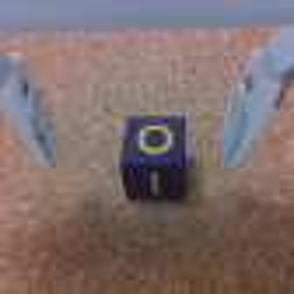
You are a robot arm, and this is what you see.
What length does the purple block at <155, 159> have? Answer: 0.044 m
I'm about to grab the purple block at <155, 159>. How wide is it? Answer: 0.030 m
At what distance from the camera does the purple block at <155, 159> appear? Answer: 0.185 m
